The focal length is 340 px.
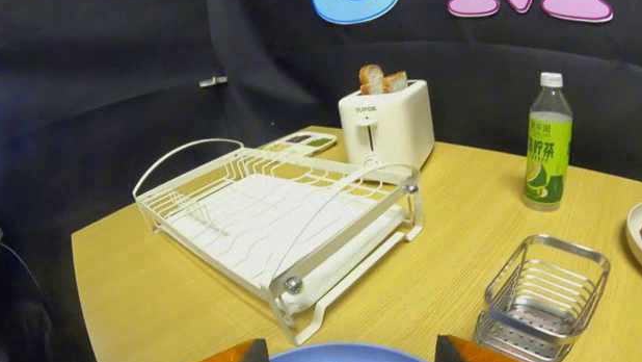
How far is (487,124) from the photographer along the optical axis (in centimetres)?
66.2

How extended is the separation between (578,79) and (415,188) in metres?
0.457

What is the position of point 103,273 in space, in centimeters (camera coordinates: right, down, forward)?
(-35.6, 15.8, 44.9)

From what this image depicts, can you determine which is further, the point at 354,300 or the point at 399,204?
the point at 399,204

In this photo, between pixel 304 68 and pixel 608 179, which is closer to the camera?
pixel 608 179

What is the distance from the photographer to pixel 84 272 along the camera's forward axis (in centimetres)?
46.0

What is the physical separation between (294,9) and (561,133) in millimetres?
801

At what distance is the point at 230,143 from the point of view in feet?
3.770

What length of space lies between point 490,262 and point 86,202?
110.0 cm

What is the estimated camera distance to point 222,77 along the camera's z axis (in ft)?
3.621

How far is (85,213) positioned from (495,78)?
120.4cm

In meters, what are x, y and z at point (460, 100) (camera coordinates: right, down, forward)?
(0.299, -0.207, 0.679)

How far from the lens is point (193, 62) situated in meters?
1.035

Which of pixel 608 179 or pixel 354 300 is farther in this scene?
pixel 608 179

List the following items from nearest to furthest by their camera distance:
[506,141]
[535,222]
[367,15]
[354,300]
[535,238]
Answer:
[535,238], [354,300], [535,222], [506,141], [367,15]

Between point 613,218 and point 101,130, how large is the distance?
123.8 cm

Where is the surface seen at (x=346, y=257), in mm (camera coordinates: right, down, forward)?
(27, 94, 358)

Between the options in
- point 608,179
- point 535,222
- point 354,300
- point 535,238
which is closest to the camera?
point 535,238

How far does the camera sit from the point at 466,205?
1.460 ft

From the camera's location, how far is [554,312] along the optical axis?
0.232 meters

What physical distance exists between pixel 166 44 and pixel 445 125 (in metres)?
0.905

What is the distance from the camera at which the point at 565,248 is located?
20.7 cm

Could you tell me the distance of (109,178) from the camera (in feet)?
3.087
